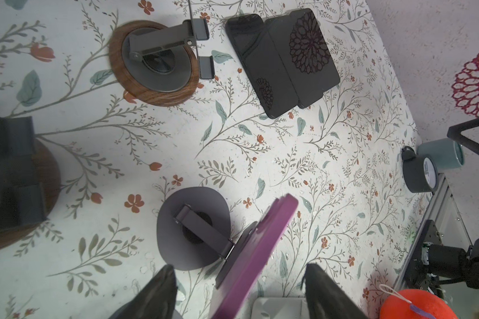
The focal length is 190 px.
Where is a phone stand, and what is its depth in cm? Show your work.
Pixel: (175, 248)
Endpoints: (156, 232), (230, 224)
Size in the image = sqrt((230 - 156)^2 + (232 - 224)^2) = 74 px
Physical size ≈ 8.1 cm
Distance from the camera = focal length * physical size / size in the image = 190 * 8.1 / 74 = 20.8 cm
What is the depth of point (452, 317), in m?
0.288
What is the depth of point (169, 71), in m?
0.216
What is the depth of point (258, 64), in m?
0.290
